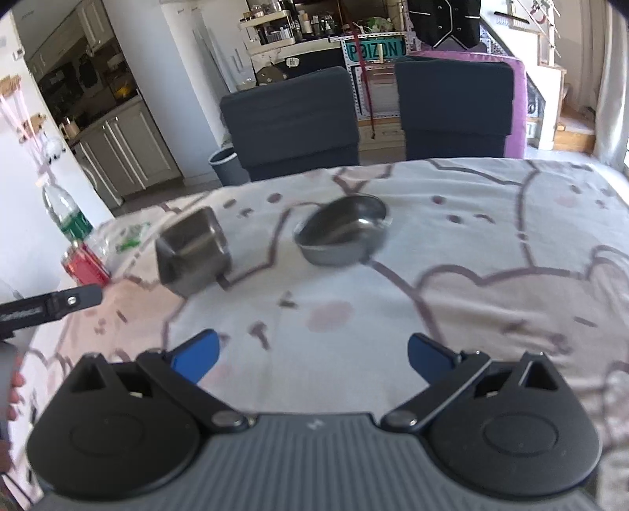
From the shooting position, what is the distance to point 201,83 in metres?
1.704

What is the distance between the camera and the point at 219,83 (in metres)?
1.905

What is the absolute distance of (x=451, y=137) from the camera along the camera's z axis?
2.674ft

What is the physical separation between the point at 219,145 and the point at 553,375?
2.317 m

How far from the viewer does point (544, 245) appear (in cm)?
29.3

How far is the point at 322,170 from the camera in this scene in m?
0.486

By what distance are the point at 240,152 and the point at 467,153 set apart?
0.754 metres

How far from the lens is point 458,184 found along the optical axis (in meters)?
0.399

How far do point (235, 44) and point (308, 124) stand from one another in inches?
69.96

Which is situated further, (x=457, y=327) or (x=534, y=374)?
(x=457, y=327)

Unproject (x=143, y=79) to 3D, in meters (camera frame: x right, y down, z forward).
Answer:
(-1.227, -1.349, 1.511)

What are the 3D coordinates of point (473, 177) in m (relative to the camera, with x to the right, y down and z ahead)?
(0.253, -0.142, 0.401)

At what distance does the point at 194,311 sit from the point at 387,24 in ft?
6.484

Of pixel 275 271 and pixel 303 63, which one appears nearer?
pixel 275 271

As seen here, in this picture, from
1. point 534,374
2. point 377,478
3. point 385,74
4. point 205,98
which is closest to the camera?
point 377,478

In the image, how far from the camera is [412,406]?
6.0 centimetres

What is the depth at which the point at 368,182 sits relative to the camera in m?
0.434
